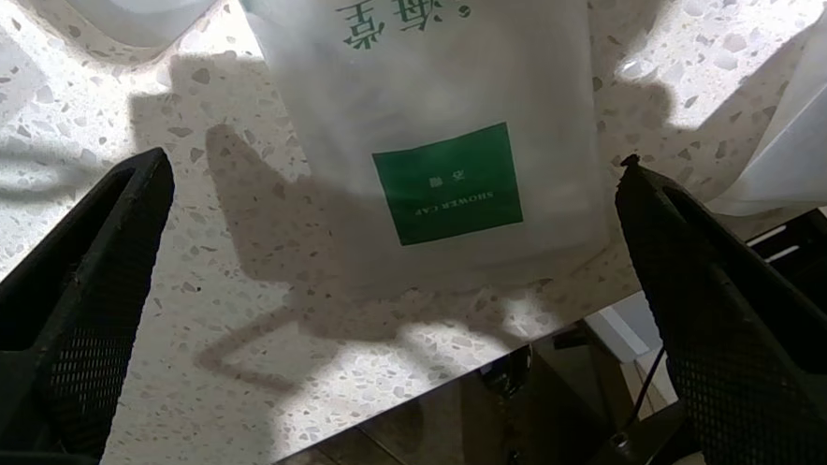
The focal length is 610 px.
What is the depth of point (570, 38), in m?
0.12
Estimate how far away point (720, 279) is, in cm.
9.4
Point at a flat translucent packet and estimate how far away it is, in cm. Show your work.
Pixel: (439, 97)
Edges: (300, 141), (589, 53)
Apparent span = sqrt((589 - 300)^2 + (141 - 53)^2) = 302 px
Actual span ≈ 6.4 cm
Depth = focal length * actual span / apparent span = 610 * 6.4 / 302 = 12.9 cm
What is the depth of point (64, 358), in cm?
8.4
